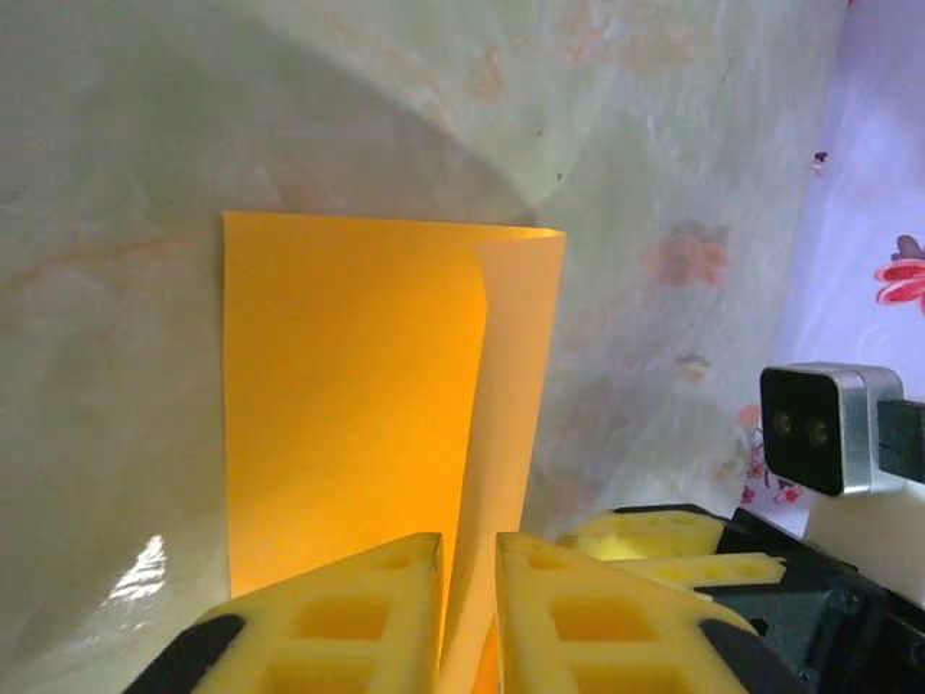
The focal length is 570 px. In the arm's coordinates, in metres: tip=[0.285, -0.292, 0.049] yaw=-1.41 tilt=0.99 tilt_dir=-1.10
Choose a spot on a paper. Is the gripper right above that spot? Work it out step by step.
Paper: at (347, 391)
Going straight down, the gripper lands at: (328, 467)
Offset right in the image: about 0.007 m
Offset up in the image: about 0.015 m
Image right, in the arm's axes = (cos(yaw), sin(yaw)) = (cos(-1.41), sin(-1.41)) = (0.160, -0.987)
Image up, in the arm's axes = (-sin(yaw), cos(yaw)) = (0.987, 0.160)
Move = offset right * image right + offset up * image up = 0.007 * (0.160, -0.987) + 0.015 * (0.987, 0.160) = (0.016, -0.005) m
Target = tip + move = (0.285, -0.292) + (0.016, -0.005) = (0.301, -0.297) m
Distance to move = sqrt(0.016^2 + (-0.005)^2) = 0.017 m
Lined up (within 0.02 m)? 0.017 < 0.02, so yes
